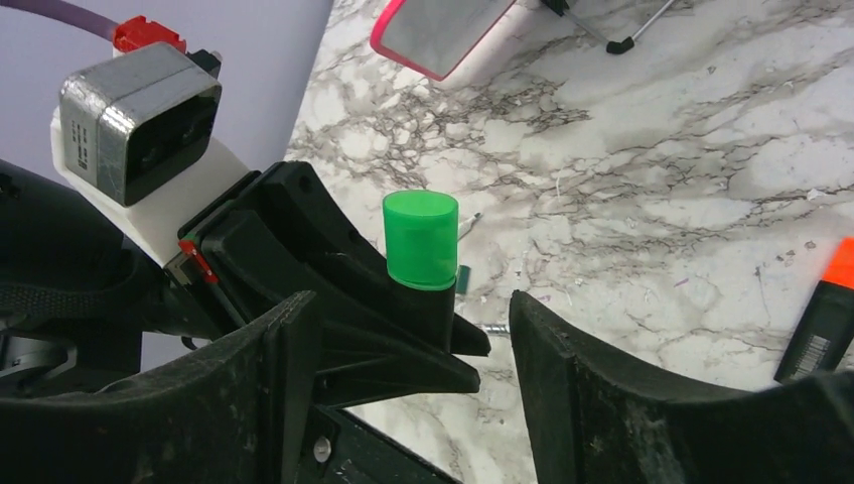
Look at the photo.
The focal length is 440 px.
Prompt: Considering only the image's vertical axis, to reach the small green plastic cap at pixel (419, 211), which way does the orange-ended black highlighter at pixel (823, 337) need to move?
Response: Up

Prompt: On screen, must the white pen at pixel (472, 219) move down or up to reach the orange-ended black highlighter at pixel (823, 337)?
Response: Down

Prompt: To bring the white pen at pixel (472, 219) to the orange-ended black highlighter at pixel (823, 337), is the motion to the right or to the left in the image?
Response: Right

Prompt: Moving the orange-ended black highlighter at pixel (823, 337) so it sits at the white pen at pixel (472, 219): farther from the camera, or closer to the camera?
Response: Farther

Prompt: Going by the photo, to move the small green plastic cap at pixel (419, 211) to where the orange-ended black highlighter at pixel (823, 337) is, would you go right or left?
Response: Right

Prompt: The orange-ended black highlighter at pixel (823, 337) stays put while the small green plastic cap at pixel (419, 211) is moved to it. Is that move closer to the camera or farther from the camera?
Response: Farther

